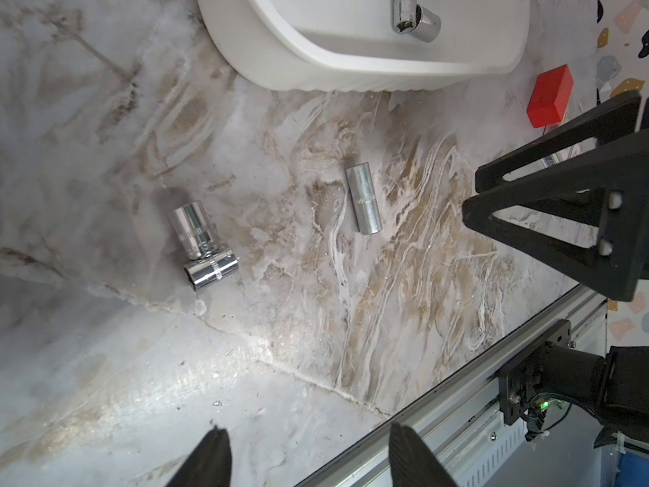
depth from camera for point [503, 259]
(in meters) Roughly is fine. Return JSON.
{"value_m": 0.38}
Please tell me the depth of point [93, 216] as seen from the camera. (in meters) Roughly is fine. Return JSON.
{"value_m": 0.15}
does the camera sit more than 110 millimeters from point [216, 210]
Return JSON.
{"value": true}
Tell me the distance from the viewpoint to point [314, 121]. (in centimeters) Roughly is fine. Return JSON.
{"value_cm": 22}
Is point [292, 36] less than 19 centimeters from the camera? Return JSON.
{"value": true}
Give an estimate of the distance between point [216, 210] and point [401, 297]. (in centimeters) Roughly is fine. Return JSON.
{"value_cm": 17}
